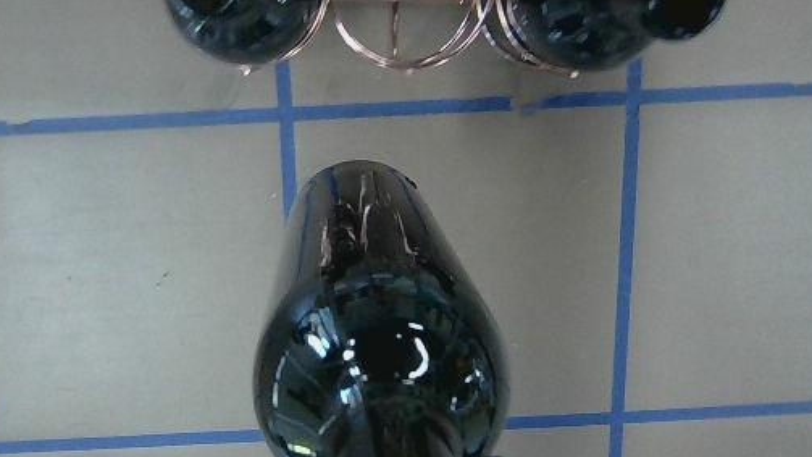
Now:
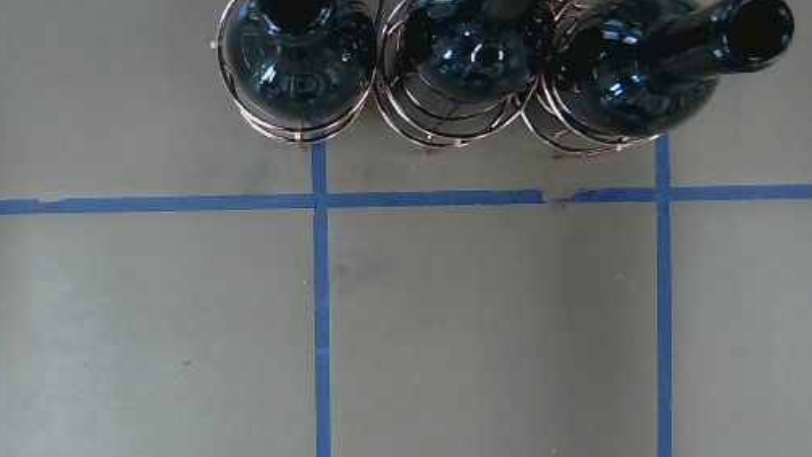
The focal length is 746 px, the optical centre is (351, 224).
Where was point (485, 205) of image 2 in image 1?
[451, 115]
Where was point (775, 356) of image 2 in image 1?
[736, 254]
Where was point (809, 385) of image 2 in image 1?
[767, 281]
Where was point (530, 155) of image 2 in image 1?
[499, 63]
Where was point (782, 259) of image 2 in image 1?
[750, 160]
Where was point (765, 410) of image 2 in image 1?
[722, 305]
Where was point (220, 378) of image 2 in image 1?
[198, 288]
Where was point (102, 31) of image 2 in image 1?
out of view
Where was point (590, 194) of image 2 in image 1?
[558, 100]
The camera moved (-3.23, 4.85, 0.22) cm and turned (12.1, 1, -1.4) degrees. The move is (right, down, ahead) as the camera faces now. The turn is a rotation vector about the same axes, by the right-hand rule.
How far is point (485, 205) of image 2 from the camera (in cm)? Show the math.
In image 1: (451, 115)
Lens distortion: small
Without the rotation = (451, 115) rotated by (-12.1, -1, 1.4) degrees = (438, 276)
Parallax in y = 276 - 205 = 71 px
Pixels from centre = 276 - 224 = 52 px
Depth = (focal length * move down - pixels from centre * move ahead) / parallax = (746 * 4.85 - 52 * 0.22) / 71 = (3618.1 - 11.44) / 71 = 3606.66 / 71 = 50.8 cm
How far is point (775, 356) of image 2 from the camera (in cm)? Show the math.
In image 1: (736, 254)
Lens distortion: small
Without the rotation = (736, 254) rotated by (-12.1, -1, 1.4) degrees = (729, 424)
Parallax in y = 424 - 356 = 68 px
Pixels from centre = 424 - 224 = 200 px
Depth = (focal length * move down - pixels from centre * move ahead) / parallax = (746 * 4.85 - 200 * 0.22) / 68 = (3618.1 - 44) / 68 = 3574.1 / 68 = 52.6 cm
